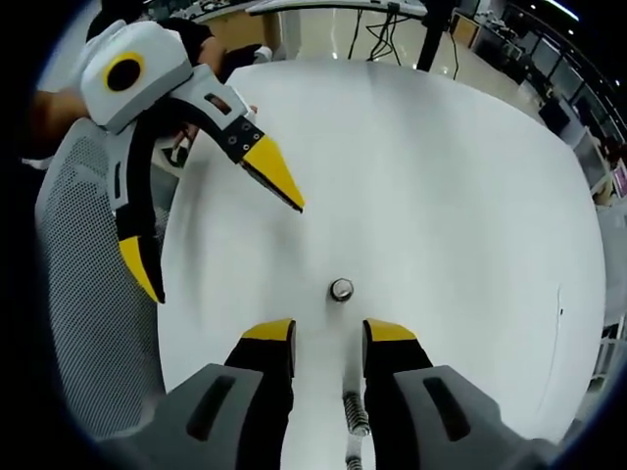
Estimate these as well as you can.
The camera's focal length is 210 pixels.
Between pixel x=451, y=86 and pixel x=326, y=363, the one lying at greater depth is pixel x=451, y=86.
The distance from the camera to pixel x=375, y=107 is 0.244 meters.
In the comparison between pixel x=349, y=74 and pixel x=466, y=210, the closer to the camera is pixel x=466, y=210.
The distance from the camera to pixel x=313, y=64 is 0.288 meters.
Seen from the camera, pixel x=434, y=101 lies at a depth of 0.257 meters.
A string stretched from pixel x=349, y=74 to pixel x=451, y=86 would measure 0.220 meters.
